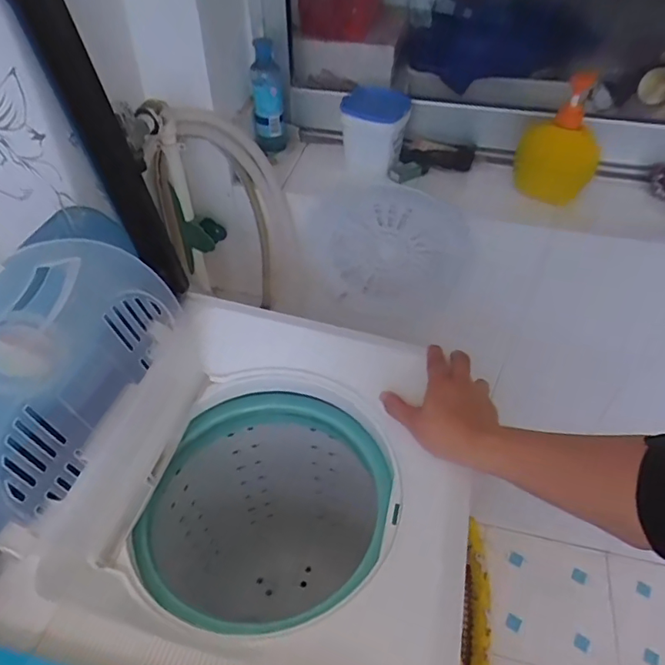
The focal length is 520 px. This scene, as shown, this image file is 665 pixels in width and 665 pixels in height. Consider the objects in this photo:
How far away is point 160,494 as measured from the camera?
0.627 m

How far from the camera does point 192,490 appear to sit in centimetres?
72.7

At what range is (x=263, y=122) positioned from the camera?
0.827m

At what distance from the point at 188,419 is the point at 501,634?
0.990 metres

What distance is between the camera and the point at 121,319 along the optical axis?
1.594ft

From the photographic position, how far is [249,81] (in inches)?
32.20

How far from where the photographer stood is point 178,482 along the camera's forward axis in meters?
0.651

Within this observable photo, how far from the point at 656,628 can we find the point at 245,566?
3.087 ft

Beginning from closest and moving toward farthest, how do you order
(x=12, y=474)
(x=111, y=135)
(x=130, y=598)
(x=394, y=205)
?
(x=12, y=474) → (x=130, y=598) → (x=111, y=135) → (x=394, y=205)

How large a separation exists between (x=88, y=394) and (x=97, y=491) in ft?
0.332

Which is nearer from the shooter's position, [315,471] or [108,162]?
[108,162]

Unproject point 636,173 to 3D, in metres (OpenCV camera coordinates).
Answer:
(0.481, -0.251, 0.822)

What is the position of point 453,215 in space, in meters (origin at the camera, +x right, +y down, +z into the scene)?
(0.167, -0.160, 0.716)

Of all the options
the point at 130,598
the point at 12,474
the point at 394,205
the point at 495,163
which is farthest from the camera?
the point at 495,163

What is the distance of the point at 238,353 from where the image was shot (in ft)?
1.989

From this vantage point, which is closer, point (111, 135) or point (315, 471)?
point (111, 135)

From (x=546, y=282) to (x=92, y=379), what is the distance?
2.140 feet

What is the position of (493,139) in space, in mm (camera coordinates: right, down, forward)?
(257, -307, 829)

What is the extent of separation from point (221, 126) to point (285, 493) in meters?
0.553

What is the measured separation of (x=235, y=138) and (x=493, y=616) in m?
1.142

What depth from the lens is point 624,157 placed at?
2.636ft

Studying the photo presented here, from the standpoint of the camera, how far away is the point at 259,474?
772 mm

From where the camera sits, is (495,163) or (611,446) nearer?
(611,446)
